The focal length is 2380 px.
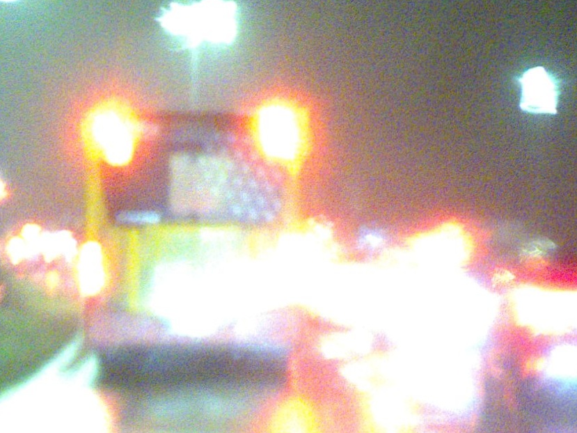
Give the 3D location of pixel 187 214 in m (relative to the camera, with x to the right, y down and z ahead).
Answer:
(-1.15, -0.02, 27.05)

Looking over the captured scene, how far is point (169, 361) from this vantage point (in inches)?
1064

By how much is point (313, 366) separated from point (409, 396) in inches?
182

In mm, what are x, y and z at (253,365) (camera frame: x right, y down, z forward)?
(-404, 1693, 27201)

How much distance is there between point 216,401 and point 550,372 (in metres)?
7.03

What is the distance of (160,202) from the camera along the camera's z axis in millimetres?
27005

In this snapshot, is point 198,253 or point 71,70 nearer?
point 198,253

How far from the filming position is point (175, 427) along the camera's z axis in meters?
26.9

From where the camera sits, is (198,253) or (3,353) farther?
(3,353)

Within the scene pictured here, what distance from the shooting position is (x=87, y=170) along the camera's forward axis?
1307 inches

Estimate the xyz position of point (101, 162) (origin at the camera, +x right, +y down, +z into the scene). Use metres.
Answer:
(-2.60, -0.74, 33.23)

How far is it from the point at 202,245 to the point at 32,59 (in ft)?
23.4

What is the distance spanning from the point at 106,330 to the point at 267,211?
2.27m

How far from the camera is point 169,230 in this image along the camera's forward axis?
88.7ft

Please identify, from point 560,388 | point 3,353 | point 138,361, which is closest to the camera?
point 560,388

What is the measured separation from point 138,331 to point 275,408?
1.80 m

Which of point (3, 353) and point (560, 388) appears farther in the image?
point (3, 353)

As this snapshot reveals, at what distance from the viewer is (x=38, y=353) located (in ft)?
107

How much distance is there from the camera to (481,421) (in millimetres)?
33738

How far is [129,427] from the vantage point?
27.0 metres

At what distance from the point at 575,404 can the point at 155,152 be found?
7792 mm

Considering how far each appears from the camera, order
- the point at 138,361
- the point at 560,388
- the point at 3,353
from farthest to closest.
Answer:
the point at 3,353 → the point at 138,361 → the point at 560,388

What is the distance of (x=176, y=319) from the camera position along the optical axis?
2702 centimetres
